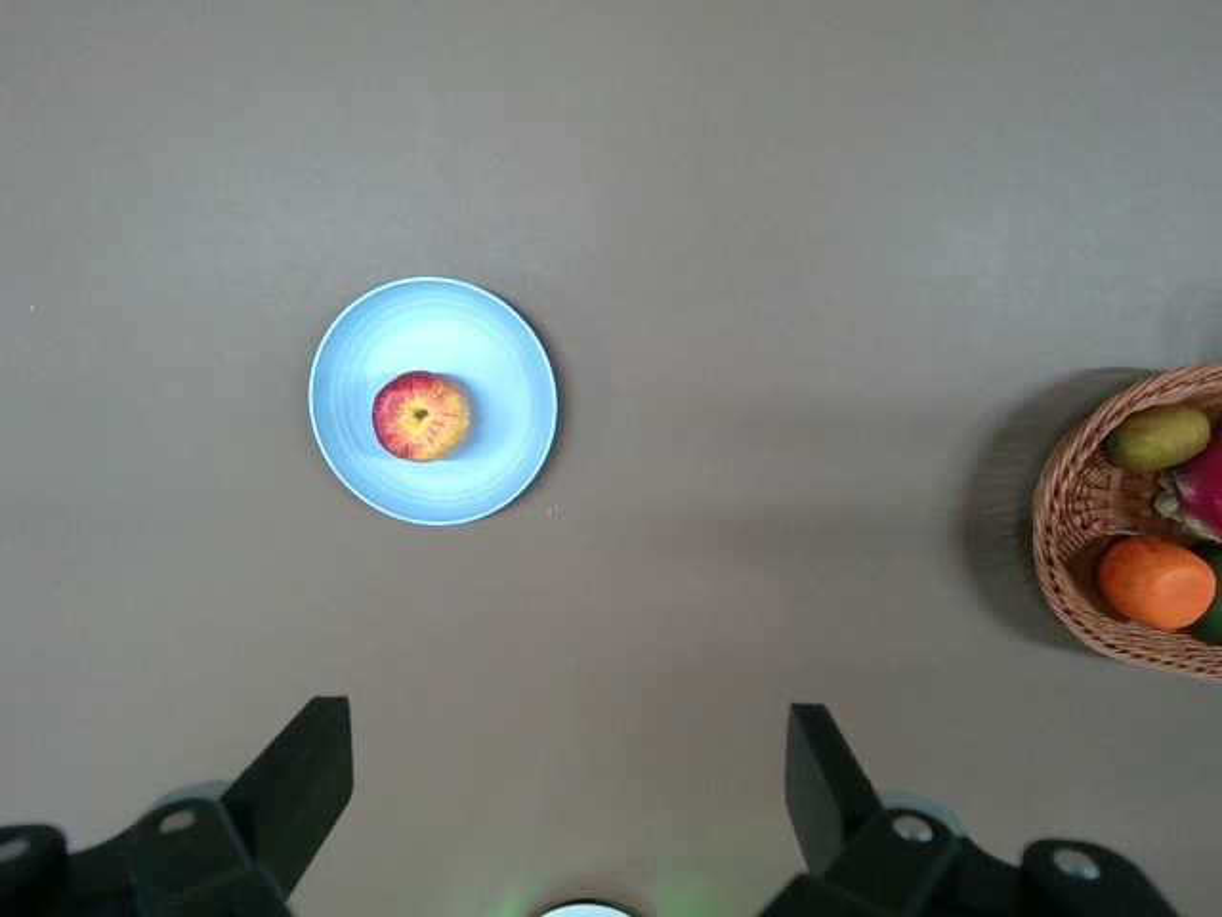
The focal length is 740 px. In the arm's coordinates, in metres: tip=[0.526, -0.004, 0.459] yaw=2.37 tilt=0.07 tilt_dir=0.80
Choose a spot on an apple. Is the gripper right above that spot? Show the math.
Apple: at (419, 415)
Going straight down, the gripper lands at: (605, 455)
Gap right in the image: about -0.137 m
Gap up in the image: about 0.042 m
Image right, in the arm's axes = (cos(yaw), sin(yaw)) = (cos(2.37), sin(2.37)) = (-0.717, 0.697)
Image up, in the arm's axes = (-sin(yaw), cos(yaw)) = (-0.697, -0.717)
Move = gap right * image right + gap up * image up = -0.137 * (-0.717, 0.697) + 0.042 * (-0.697, -0.717) = (0.069, -0.126) m
Target = tip + move = (0.526, -0.004) + (0.069, -0.126) = (0.595, -0.130) m
Length of the move = sqrt(0.069^2 + (-0.126)^2) = 0.144 m
Lined up (within 0.02 m)? 0.144 >= 0.02, so no
